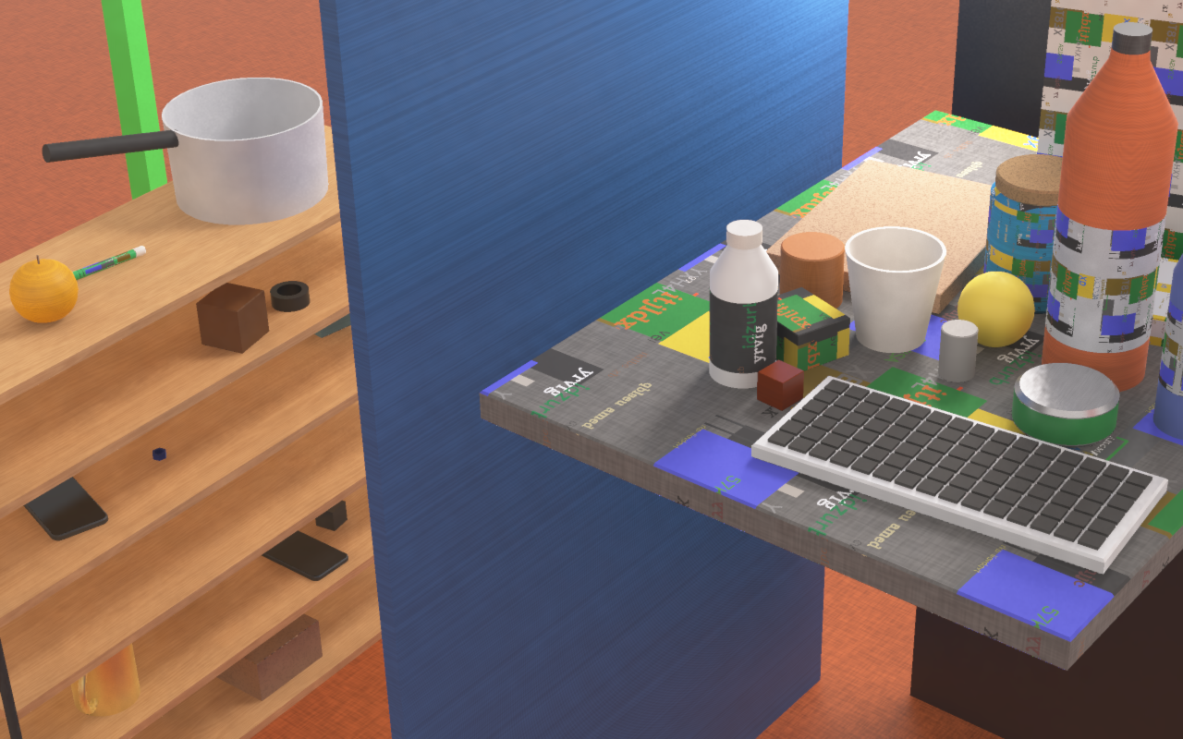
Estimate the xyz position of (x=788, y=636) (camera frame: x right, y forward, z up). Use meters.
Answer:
(0.259, 2.646, -0.350)

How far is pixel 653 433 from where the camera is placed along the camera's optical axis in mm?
1676

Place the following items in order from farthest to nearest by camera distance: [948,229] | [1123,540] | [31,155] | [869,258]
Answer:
1. [31,155]
2. [948,229]
3. [869,258]
4. [1123,540]

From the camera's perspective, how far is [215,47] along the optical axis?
15.932 feet

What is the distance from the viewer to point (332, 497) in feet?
8.804

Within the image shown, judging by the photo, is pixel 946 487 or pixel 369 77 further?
pixel 369 77

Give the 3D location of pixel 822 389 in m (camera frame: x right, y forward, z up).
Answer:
(0.194, 1.698, -0.017)

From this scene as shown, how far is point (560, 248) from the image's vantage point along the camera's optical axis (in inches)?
78.10

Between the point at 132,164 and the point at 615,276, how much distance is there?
1.470 meters

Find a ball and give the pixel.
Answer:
(997, 308)

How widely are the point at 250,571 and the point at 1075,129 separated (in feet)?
4.951

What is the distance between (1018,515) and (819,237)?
0.412m

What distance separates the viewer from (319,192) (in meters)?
2.546

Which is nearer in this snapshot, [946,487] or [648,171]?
[946,487]

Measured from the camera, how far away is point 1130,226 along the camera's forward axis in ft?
5.356

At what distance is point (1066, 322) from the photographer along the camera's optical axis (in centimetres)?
169.7

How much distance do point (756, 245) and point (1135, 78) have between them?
0.331 meters

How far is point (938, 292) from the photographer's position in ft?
6.009

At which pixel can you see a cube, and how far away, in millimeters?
[780,385], 1690 millimeters
